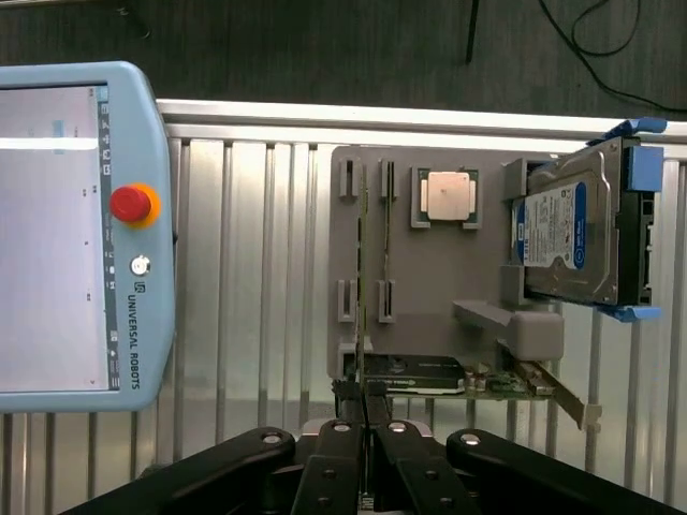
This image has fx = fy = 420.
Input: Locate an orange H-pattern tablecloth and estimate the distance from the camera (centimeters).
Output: I can't find the orange H-pattern tablecloth in this picture.
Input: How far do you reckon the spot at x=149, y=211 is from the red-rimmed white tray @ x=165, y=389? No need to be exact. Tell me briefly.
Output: I can't answer that: there isn't a red-rimmed white tray in the photo.
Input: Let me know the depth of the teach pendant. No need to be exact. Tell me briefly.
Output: About 36 centimeters.
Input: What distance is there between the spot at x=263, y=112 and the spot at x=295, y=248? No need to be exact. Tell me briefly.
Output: About 13 centimeters, straight-line.
